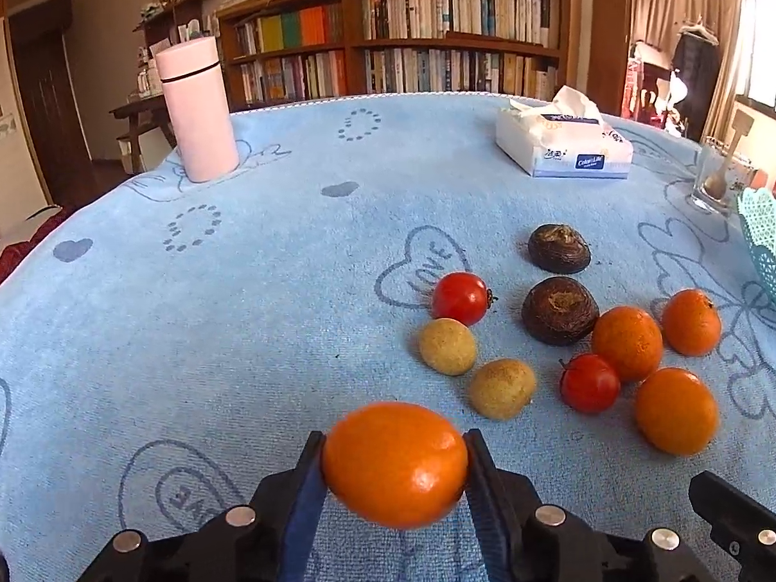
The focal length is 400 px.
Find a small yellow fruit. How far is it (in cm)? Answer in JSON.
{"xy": [447, 343], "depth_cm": 17.5}
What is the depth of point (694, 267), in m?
0.240
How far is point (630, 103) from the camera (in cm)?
210.2
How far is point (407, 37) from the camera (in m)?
1.138
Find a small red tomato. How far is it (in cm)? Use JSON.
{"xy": [590, 383], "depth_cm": 15.8}
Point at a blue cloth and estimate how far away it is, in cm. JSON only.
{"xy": [158, 360], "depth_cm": 19.0}
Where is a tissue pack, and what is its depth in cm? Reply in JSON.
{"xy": [564, 137], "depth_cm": 31.3}
